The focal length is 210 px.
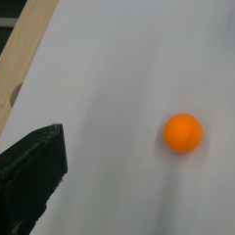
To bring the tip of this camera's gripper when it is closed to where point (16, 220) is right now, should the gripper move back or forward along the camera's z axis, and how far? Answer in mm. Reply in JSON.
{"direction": "back", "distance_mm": 48}

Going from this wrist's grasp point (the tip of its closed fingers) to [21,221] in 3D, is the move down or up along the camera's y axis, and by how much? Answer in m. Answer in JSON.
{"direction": "down", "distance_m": 0.022}

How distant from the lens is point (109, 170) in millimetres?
249

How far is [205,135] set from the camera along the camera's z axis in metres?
0.223

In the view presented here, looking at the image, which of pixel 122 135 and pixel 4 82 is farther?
pixel 4 82

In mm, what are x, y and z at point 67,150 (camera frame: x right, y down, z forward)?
(-60, 41, 277)

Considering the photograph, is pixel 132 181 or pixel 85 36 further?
pixel 85 36

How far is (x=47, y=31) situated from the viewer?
362mm

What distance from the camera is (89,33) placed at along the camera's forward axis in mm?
331

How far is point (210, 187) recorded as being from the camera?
20.5cm

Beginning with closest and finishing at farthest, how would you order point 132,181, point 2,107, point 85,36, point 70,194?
point 132,181 < point 70,194 < point 85,36 < point 2,107

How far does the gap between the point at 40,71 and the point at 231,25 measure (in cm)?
27.7

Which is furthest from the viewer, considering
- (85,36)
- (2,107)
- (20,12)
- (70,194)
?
(20,12)

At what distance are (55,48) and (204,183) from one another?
11.29 inches

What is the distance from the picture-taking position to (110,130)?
0.872 feet

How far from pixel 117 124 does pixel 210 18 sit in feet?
0.618

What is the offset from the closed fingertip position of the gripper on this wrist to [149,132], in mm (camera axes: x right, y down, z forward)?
(10, 10, 137)

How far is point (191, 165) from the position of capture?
0.717 ft

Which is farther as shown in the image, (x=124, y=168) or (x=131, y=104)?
(x=131, y=104)

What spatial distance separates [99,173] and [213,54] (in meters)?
0.201

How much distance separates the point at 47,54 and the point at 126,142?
0.195 metres

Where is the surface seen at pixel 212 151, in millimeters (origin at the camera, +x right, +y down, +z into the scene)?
(102, 36, 215)

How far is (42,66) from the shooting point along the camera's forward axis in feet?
1.117

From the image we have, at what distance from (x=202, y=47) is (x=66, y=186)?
239 mm

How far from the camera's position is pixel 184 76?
0.835 feet

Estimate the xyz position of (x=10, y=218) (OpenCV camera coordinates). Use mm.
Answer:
(-28, 27, 61)

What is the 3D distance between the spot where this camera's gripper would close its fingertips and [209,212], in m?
0.139
